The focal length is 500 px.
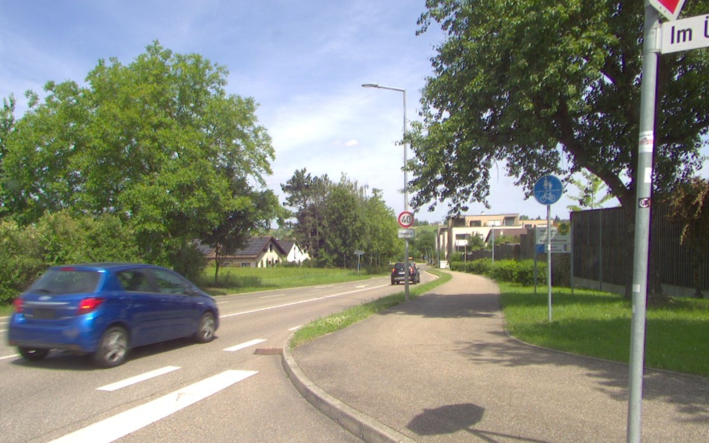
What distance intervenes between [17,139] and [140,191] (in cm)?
623

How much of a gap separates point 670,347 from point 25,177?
23770mm

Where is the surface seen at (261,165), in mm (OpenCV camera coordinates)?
(-5105, -2945, 27064)

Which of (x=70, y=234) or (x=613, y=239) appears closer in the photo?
(x=70, y=234)

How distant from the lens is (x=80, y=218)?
2303 centimetres

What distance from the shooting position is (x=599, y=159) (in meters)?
13.5

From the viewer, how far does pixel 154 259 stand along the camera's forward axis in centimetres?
2159

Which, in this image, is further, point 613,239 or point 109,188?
point 109,188

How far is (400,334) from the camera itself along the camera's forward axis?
9.43 m

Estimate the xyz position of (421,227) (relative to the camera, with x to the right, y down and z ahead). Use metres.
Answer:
(2.40, 0.21, 18.20)

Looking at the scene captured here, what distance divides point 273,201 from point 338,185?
4515 cm

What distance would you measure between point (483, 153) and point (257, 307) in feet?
30.2

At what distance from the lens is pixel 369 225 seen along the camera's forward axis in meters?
72.8

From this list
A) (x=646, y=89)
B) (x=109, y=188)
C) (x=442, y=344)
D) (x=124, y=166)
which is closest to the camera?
(x=646, y=89)

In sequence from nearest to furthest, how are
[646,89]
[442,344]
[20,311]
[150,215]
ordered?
1. [646,89]
2. [20,311]
3. [442,344]
4. [150,215]

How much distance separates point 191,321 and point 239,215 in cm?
1857

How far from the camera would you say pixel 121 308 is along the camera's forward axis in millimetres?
7145

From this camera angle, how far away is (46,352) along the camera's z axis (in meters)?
6.11

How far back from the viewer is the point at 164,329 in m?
8.03

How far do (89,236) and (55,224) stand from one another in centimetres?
191

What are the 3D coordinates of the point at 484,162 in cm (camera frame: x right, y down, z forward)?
(354, -154, 1404)

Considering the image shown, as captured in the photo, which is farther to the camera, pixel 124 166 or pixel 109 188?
pixel 124 166

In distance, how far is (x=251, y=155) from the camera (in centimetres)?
2739
